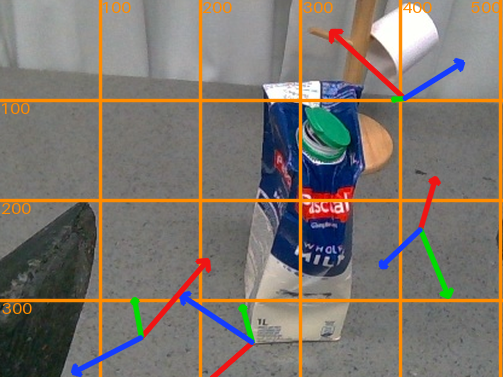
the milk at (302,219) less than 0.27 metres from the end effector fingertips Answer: Yes
